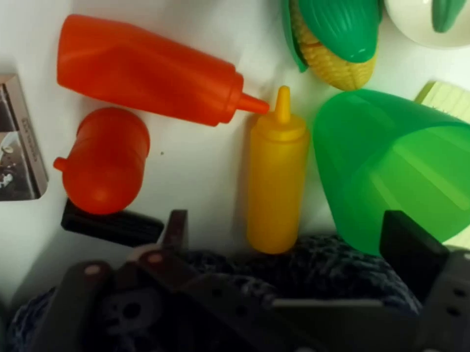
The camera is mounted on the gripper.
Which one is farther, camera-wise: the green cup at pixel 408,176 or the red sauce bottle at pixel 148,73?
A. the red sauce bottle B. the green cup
B.
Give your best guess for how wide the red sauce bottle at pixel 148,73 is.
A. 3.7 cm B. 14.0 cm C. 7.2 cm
A.
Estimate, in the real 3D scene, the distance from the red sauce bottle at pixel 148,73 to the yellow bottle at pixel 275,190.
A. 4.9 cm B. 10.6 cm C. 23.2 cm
B.
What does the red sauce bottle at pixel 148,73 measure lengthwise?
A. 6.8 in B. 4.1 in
B.
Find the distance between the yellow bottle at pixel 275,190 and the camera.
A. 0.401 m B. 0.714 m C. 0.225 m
C.
